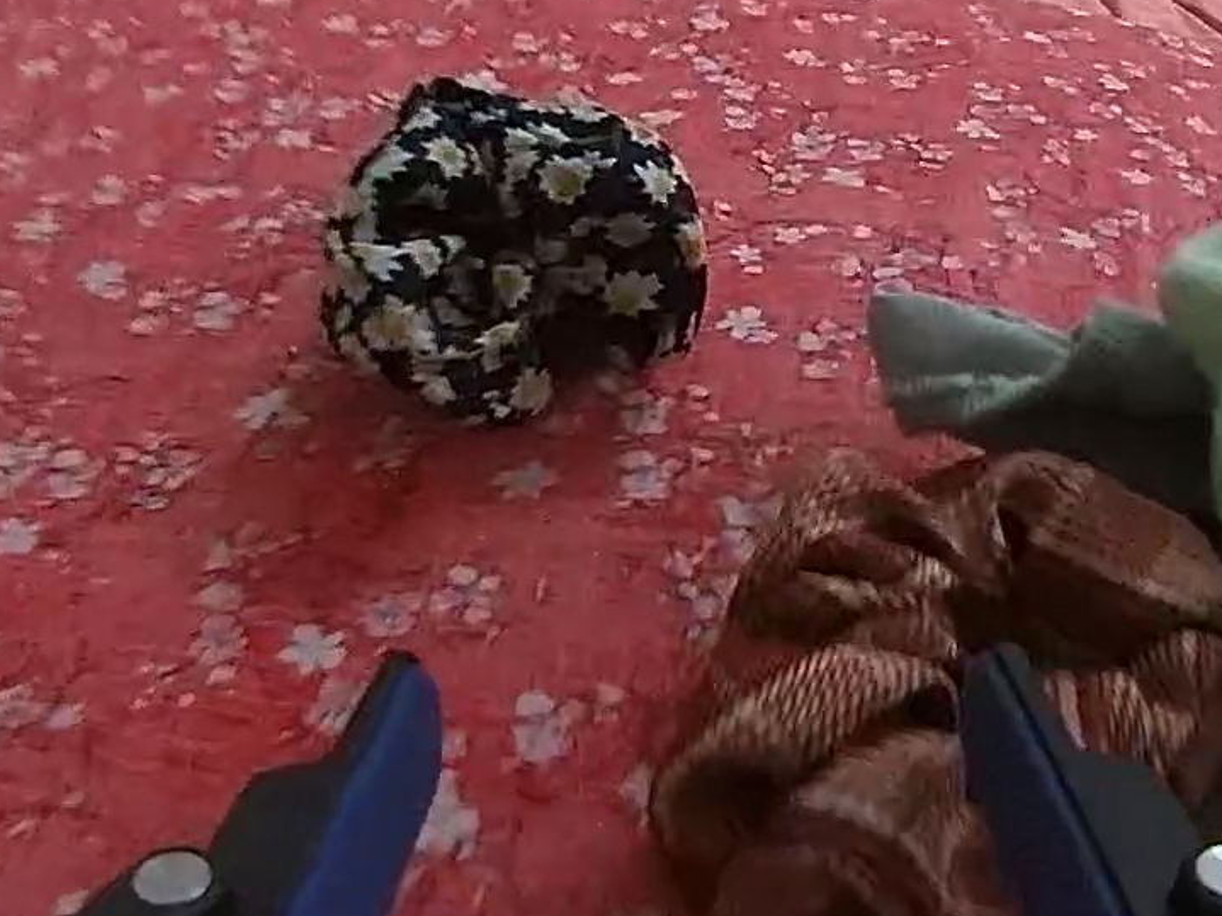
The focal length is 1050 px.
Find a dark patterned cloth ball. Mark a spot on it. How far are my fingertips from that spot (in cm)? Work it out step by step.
Where the fingertips would meet: at (707, 694), depth ≈ 13.1 cm
Dark patterned cloth ball: at (510, 242), depth ≈ 18.8 cm
Forward = object depth - fingertip depth = 18.8 - 13.1 = 5.7 cm
Right of the fingertips ≈ -3.6 cm
Down from the fingertips ≈ -6.8 cm
Straight-line distance = √(forward² + right² + down²) = √(5.7² + (-3.6)² + (-6.8)²) = 9.6 cm
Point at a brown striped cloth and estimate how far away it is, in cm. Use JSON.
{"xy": [813, 801], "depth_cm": 12.7}
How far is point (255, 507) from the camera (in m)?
0.183
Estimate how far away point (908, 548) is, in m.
0.160
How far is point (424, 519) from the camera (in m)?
0.188
